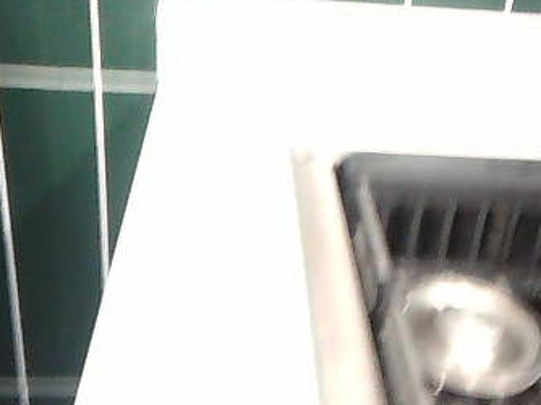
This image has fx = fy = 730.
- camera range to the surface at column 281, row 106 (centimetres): 52.0
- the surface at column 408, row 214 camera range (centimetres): 44.0
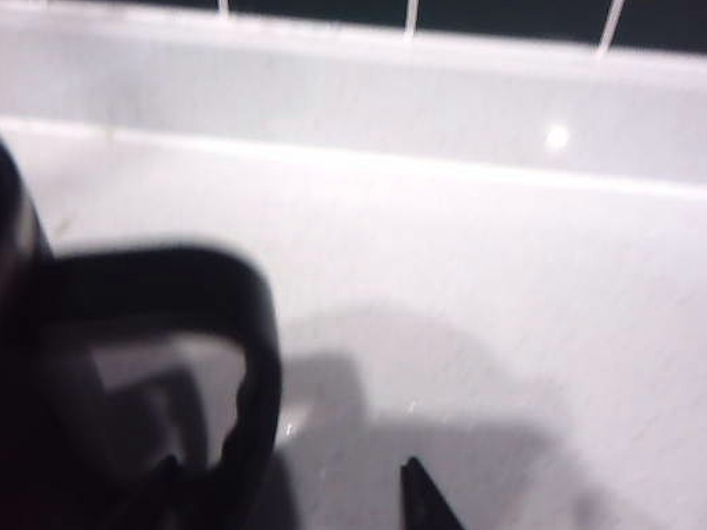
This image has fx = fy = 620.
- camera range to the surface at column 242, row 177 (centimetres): 26.9
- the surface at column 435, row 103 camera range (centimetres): 25.8
